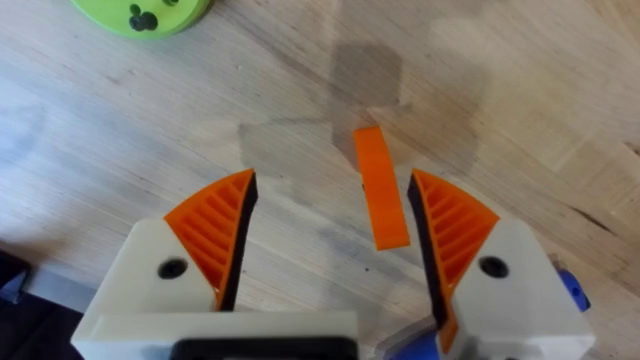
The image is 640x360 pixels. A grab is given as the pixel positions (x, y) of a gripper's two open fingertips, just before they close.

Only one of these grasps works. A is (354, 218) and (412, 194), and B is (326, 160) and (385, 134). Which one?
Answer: A

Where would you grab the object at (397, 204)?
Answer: [[346, 196], [414, 187]]

